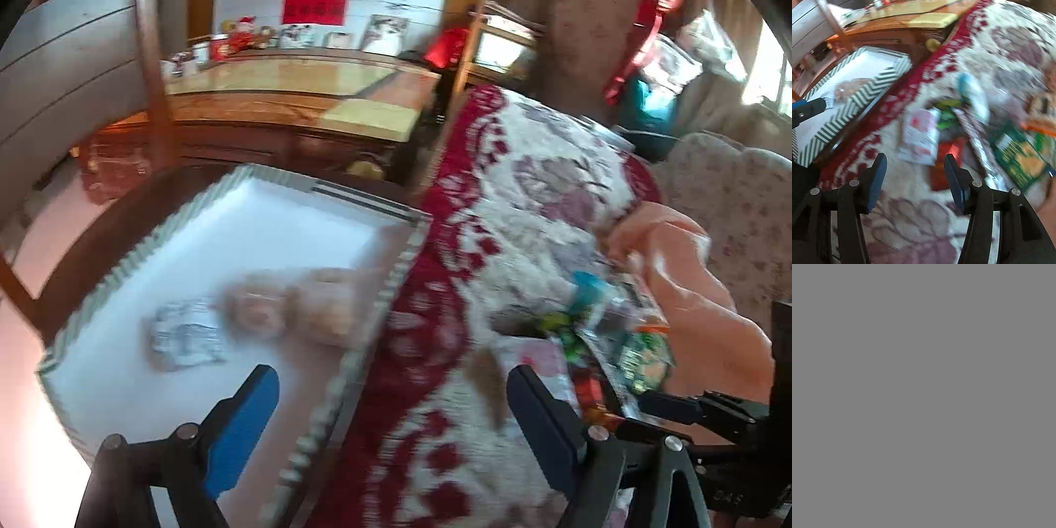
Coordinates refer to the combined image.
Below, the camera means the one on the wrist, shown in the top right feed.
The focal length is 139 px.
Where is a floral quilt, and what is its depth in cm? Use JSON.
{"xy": [995, 45], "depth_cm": 30.1}
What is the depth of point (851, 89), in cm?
24.6
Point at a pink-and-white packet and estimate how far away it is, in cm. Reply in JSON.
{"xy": [920, 134], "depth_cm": 17.9}
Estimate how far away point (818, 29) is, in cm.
35.0
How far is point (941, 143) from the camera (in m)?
0.17
